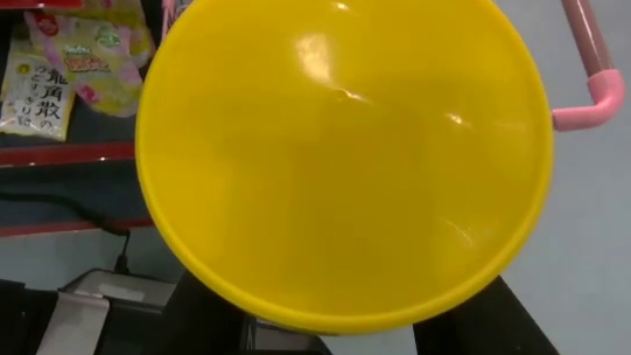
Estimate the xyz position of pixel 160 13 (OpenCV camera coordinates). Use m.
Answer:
(-0.300, -0.317, 0.725)

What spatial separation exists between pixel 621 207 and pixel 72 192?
1895 mm

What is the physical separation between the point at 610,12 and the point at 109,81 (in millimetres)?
2020

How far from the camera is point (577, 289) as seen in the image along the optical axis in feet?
4.459

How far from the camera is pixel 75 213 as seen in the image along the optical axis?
1092 mm

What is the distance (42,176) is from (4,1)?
2.958 ft

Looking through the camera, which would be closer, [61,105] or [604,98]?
[604,98]

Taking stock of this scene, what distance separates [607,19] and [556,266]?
3.683 ft

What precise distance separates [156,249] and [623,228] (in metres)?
1.652

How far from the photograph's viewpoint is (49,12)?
23.94 inches

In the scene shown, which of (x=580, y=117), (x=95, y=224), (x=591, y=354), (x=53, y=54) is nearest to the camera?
(x=580, y=117)

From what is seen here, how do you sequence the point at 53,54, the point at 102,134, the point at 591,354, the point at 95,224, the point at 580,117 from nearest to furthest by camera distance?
1. the point at 580,117
2. the point at 53,54
3. the point at 102,134
4. the point at 95,224
5. the point at 591,354

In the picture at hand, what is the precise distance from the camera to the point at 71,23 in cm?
61.0

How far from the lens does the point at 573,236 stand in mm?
1400

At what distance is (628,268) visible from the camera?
1407mm

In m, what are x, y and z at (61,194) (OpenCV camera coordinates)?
(-0.761, 0.051, 1.095)

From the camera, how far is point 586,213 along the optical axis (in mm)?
1430

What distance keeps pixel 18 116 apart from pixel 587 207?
68.95 inches

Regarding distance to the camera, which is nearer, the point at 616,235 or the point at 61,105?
the point at 61,105

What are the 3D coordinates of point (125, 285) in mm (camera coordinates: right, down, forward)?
(-462, 263, 893)

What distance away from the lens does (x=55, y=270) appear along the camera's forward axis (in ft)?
3.597

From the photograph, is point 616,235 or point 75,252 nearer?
point 75,252

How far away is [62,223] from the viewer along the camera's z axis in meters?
1.087
